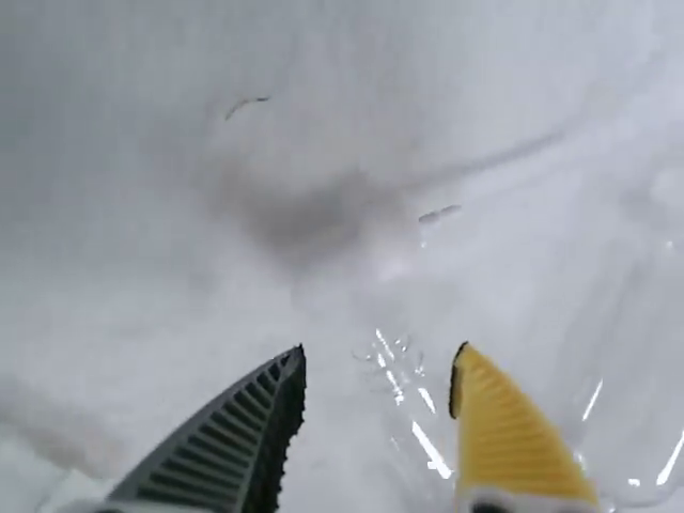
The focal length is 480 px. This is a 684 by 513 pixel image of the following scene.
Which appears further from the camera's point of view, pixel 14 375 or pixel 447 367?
pixel 447 367

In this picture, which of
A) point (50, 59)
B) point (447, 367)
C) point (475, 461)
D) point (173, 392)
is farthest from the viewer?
point (447, 367)

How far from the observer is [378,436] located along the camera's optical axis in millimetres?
180

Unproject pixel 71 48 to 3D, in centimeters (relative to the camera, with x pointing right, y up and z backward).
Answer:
(-7.4, 5.7, -13.2)

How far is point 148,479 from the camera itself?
79mm

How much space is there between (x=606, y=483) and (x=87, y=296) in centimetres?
22.5

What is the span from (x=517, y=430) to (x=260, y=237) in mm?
95

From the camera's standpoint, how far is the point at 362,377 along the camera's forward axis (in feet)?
0.571

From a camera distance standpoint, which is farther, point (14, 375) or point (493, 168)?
point (493, 168)

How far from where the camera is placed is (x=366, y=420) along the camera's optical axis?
0.178 metres

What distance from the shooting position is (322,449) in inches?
6.89

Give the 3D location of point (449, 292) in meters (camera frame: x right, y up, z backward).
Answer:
(0.039, -0.013, -0.177)

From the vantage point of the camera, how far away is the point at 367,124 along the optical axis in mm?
157

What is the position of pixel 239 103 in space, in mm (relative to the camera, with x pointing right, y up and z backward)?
(-31, 46, -146)

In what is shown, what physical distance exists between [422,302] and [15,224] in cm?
13.0

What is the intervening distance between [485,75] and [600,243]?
0.081 m

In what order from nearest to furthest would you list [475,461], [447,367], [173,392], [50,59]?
[475,461] → [50,59] → [173,392] → [447,367]

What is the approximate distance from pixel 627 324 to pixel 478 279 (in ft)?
0.244

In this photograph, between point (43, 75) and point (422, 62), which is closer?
point (43, 75)

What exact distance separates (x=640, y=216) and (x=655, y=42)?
6.6 cm

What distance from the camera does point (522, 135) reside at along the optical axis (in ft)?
0.566

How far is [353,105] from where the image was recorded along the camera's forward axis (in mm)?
155

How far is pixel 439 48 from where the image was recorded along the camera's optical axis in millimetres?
159
